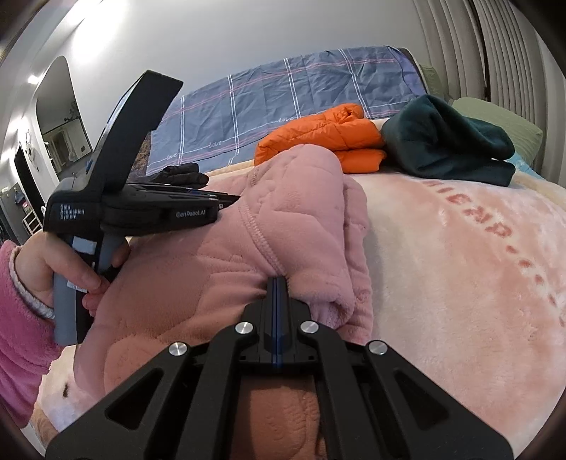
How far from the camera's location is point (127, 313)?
0.100 m

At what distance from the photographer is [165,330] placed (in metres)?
0.096

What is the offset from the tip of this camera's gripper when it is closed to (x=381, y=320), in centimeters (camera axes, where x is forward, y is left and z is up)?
(0.1, -6.9, -2.5)

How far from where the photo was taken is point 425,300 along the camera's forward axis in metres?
0.127

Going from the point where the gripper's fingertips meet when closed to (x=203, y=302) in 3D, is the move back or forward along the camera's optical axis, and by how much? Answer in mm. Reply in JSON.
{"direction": "back", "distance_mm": 26}

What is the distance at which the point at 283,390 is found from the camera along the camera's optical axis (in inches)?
2.84

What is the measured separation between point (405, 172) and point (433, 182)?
0.068 meters

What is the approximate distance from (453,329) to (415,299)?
39 mm

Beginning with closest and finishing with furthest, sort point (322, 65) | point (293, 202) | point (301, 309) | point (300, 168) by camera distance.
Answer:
point (301, 309), point (293, 202), point (300, 168), point (322, 65)

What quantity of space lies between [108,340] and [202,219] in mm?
103

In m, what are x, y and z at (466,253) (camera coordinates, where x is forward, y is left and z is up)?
(0.136, -0.160, -0.020)

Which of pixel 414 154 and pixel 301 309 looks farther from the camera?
pixel 414 154

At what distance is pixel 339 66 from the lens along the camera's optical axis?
0.827 m

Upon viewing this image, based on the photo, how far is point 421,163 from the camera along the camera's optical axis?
0.263 m

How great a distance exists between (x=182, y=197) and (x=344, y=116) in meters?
0.342

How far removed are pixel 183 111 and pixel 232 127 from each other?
35.9 centimetres

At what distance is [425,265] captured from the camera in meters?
0.149

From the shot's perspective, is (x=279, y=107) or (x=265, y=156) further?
(x=279, y=107)

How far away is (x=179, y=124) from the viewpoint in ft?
3.355

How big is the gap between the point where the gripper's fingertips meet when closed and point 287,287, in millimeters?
21

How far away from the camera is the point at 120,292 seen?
0.357 feet

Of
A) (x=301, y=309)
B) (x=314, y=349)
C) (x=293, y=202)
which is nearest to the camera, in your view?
(x=314, y=349)

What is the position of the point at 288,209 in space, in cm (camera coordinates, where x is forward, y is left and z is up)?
(12.9, -0.5, 1.3)

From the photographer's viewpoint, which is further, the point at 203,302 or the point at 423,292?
the point at 423,292

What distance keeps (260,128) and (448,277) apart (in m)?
0.986

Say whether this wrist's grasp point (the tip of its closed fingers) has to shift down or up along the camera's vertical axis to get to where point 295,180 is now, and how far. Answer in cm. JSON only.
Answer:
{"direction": "up", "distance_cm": 7.0}

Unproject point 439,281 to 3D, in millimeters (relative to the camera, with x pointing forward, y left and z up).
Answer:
(132, -123, -39)
